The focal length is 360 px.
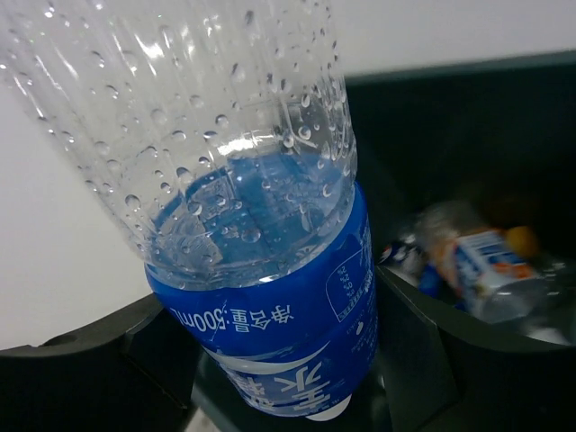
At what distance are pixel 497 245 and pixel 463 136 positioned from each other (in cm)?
12.3

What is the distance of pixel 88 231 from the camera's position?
0.676 m

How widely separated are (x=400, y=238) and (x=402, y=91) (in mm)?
218

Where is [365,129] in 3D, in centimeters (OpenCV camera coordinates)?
(7.7, -9.9, 38.3)

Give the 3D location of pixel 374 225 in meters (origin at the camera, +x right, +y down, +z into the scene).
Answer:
(0.103, 0.006, 0.456)

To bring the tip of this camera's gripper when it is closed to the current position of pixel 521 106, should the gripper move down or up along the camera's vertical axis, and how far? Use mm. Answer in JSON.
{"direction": "up", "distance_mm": 105}

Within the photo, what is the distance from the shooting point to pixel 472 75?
0.813ft

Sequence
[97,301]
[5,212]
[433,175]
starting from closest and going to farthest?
[433,175] → [5,212] → [97,301]

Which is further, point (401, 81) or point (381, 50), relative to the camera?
point (381, 50)

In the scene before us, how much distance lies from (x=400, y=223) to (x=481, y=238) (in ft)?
0.402

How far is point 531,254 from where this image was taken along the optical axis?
404mm

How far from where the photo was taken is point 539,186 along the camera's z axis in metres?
0.353

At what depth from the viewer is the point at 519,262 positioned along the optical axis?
0.348 m

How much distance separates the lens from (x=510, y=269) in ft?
1.111

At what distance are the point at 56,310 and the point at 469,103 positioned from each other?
77.2 centimetres

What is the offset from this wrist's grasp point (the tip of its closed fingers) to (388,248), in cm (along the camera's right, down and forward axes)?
(12.6, 1.6, 31.7)

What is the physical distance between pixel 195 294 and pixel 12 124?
0.659m

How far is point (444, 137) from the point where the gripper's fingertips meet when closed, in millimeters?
263

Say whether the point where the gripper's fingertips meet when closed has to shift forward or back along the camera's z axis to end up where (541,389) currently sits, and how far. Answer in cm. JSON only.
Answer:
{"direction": "back", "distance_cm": 11.8}

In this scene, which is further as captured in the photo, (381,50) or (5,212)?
(5,212)

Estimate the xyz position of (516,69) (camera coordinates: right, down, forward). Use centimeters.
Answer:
(14.6, -9.9, 23.1)

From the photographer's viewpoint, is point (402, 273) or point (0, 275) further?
point (0, 275)

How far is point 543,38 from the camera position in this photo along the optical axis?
0.456 metres

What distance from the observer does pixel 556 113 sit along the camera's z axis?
25.2cm

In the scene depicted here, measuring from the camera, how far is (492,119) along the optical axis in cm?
28.4

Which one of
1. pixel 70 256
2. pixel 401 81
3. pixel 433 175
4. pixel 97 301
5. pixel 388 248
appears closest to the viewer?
pixel 401 81

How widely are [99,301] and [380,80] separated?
698 mm
